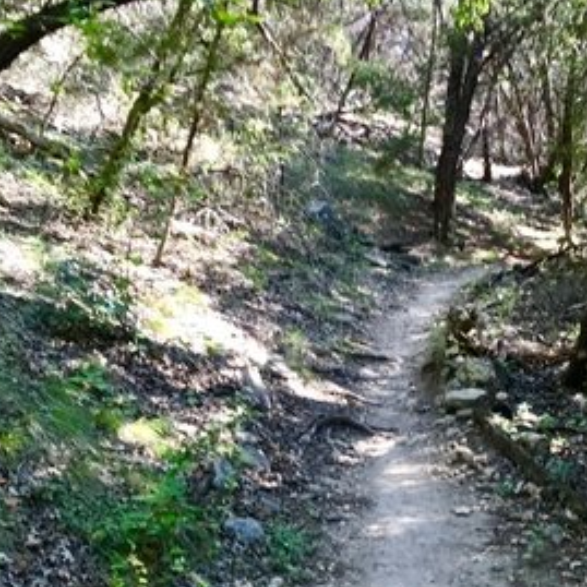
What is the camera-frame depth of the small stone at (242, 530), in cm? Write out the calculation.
Opposite edges: (225, 530), (264, 530)
Real span parallel to the image plane ≈ 26.1 cm
Span in pixels = 264 - 225 = 39 px
Focal length ≈ 860 px
Distance from the camera = focal length × real span / span in pixels = 860 × 26.1 / 39 = 575.5 cm
